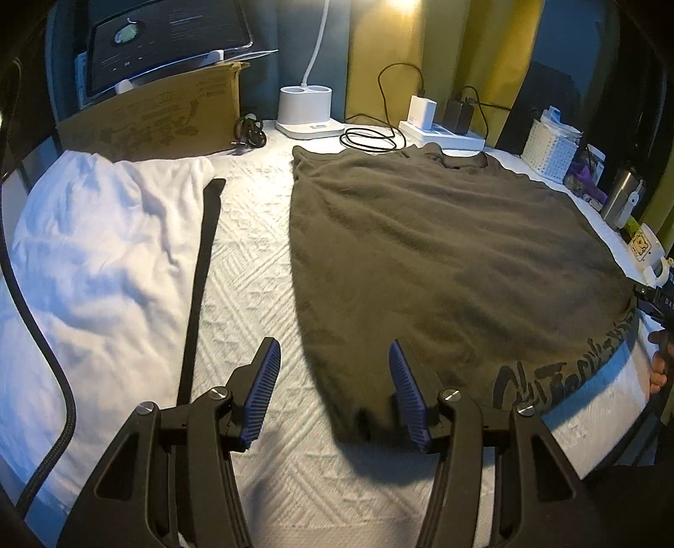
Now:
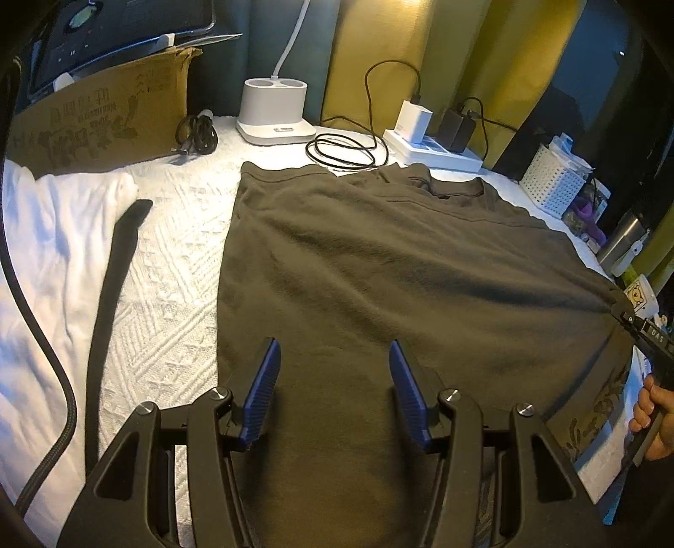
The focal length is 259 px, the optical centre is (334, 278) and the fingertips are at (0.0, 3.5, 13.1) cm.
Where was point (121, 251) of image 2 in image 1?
[210, 209]
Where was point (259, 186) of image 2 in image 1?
[309, 162]
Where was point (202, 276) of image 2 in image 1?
[285, 222]
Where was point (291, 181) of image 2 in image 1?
[333, 160]
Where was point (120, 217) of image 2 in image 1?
[206, 186]
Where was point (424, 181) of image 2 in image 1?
[438, 155]
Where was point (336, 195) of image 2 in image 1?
[373, 165]
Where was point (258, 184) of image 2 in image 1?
[308, 160]
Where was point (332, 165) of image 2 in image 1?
[363, 149]
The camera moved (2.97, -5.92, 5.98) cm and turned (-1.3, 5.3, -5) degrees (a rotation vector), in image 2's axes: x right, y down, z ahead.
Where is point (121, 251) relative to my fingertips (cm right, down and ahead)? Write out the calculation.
In image 1: (210, 209)
Lens distortion: too large to triangulate
Estimated depth ≈ 14.4 cm
Right of the camera ≈ -15.9 cm
Down from the camera ≈ -2.1 cm
Offset = (right, down, depth) − fingertips = (-15.9, -2.1, 14.4) − (0.0, 3.5, 13.1) = (-15.9, -5.6, 1.3) cm
Would closing now pinch that exact spot? no
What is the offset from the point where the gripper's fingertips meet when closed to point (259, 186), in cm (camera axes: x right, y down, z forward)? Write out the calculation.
In image 1: (309, 162)
Lens distortion: too large to triangulate
Estimated depth ≈ 20.9 cm
Right of the camera ≈ -6.5 cm
Down from the camera ≈ -8.0 cm
Offset = (right, down, depth) − fingertips = (-6.5, -8.0, 20.9) − (0.0, 3.5, 13.1) = (-6.5, -11.5, 7.8) cm
Would closing now pinch that exact spot? no
